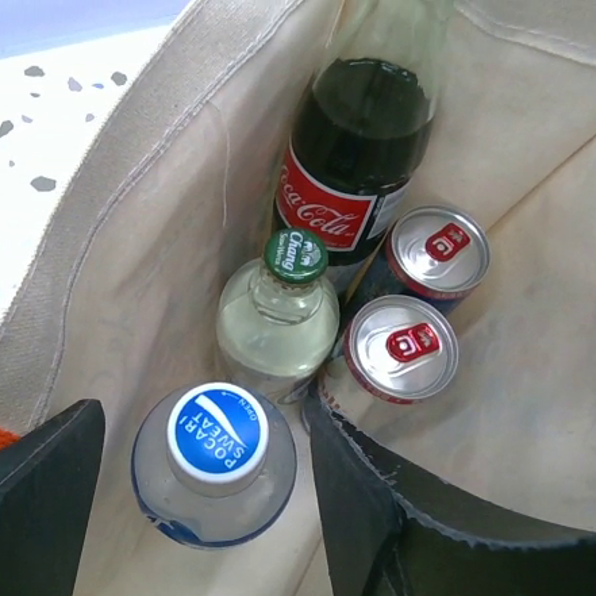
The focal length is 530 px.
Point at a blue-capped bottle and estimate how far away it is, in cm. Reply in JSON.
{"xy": [215, 461], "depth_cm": 14.6}
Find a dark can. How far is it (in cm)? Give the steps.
Position in the image: (431, 258)
Endpoints: (379, 251), (460, 300)
Span in the image = √((460 − 379)² + (300 − 251)²) = 95 px
Real span ≈ 4.7 cm
Distance = focal length × real span / span in the image = 530 × 4.7 / 95 = 26.2 cm
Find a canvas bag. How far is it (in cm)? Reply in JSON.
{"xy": [545, 141], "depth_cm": 21.8}
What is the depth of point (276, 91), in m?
0.21
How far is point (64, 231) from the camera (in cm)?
13.7
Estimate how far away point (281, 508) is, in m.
0.18
